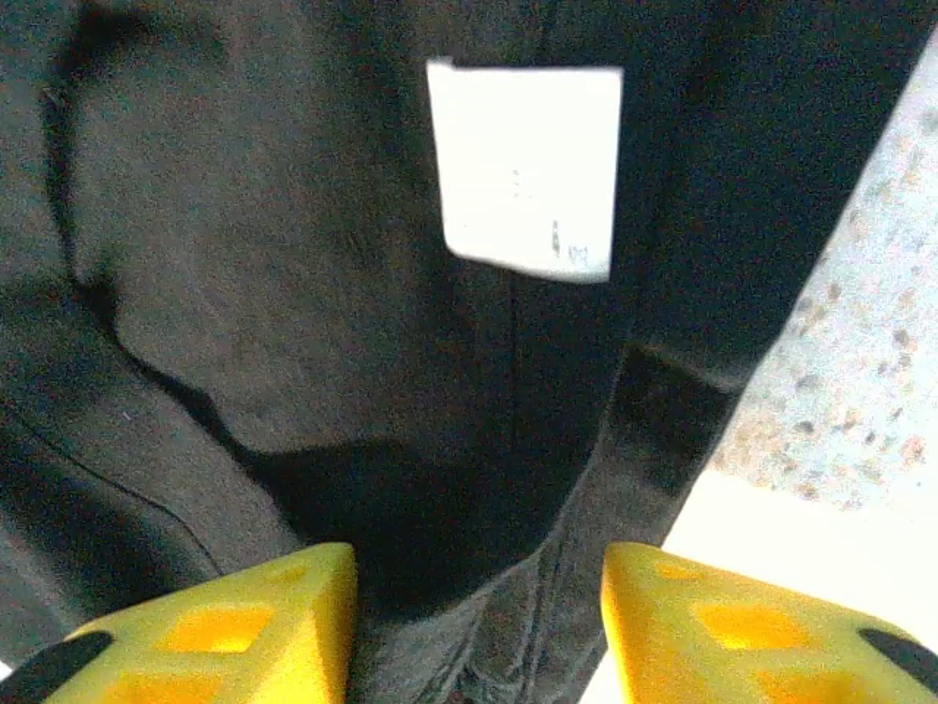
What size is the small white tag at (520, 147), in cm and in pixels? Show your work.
Physical size ≈ 2.7 cm
Opposite edges: (516, 270), (524, 70)
Size in pixels = √((524 - 516)² + (270 - 70)²) = 200 px
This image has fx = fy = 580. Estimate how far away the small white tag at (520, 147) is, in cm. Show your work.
Depth = focal length × physical size / size in pixels = 580 × 2.7 / 200 = 7.8 cm
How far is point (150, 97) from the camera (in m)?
0.10
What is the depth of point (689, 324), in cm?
9.0
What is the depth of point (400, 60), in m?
0.08
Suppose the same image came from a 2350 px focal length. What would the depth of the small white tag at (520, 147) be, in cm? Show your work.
Depth = focal length × physical size / size in pixels = 2350 × 2.7 / 200 = 31.7 cm
